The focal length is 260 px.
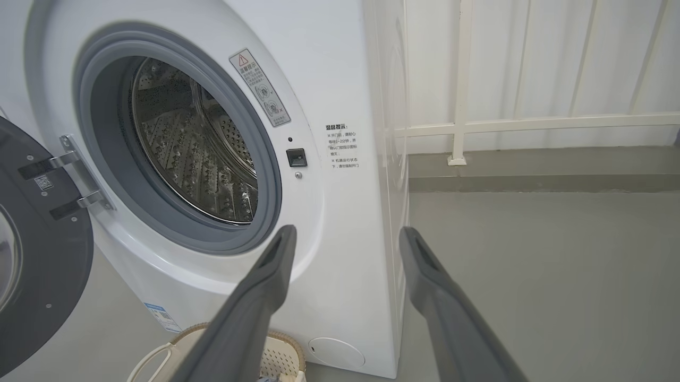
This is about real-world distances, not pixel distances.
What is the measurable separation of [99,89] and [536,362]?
83.4 cm

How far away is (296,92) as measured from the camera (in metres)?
0.238

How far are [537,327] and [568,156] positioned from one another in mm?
737

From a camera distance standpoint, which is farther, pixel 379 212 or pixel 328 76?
pixel 379 212

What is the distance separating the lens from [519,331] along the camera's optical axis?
515mm

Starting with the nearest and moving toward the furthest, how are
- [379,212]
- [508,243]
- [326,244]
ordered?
[379,212] → [326,244] → [508,243]

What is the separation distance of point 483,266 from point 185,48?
76.0 cm

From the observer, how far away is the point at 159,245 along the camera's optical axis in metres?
0.472

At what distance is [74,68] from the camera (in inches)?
12.57

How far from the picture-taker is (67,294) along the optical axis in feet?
1.353

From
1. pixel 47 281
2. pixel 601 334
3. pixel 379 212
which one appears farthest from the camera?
pixel 601 334

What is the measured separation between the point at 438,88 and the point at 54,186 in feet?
3.388

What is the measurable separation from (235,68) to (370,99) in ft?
0.475

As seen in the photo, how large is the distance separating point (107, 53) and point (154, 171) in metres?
0.229

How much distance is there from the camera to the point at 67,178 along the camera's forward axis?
395 mm

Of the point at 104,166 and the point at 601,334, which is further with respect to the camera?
the point at 601,334

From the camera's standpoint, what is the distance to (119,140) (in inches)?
16.14

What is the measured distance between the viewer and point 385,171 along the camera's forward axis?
0.925 ft

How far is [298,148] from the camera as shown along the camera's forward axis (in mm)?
286

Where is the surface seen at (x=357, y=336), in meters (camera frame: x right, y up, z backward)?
(0.031, -0.231, -0.412)

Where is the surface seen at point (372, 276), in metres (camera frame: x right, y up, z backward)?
(0.044, -0.108, -0.331)

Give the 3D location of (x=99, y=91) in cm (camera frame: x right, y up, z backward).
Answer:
(-32.7, 13.8, -34.3)
